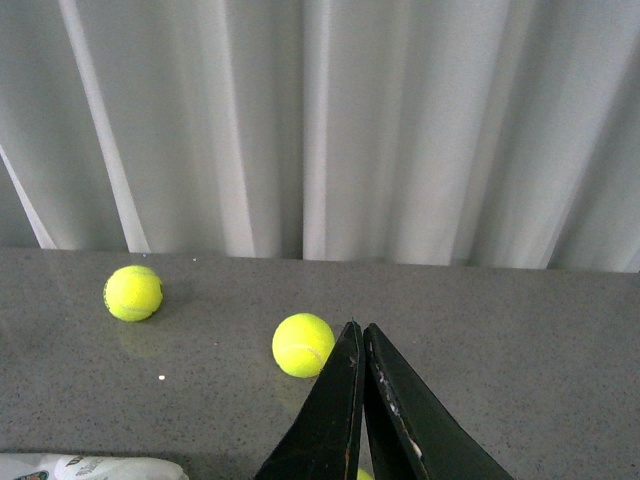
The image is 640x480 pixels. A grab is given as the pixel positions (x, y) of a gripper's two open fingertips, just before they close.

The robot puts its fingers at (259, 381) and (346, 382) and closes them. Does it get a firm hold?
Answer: No

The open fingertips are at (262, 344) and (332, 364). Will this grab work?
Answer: Yes

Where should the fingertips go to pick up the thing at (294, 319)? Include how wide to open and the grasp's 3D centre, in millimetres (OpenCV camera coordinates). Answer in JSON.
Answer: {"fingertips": [[262, 347], [342, 346]], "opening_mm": 86, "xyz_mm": [-19, 110, 430]}

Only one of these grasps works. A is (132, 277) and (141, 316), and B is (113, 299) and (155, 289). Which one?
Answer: A

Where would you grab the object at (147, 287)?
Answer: [[97, 305], [168, 284]]

